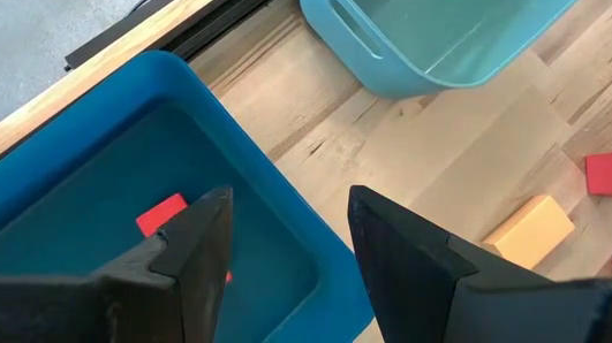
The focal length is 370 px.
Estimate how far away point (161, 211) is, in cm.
21.9
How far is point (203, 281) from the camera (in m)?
0.072
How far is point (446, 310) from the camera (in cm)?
6.2
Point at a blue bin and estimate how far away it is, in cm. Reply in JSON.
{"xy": [146, 142], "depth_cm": 25.4}
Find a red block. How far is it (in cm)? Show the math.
Location: (607, 165)
Opposite edges: (607, 153), (607, 195)
Span in the image = 195 - 153 = 42 px
Physical span: about 3.1 cm
Distance from the camera = focal length * physical span / span in the image = 370 * 3.1 / 42 = 27.3 cm
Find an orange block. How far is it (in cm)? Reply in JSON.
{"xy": [538, 227], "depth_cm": 26.3}
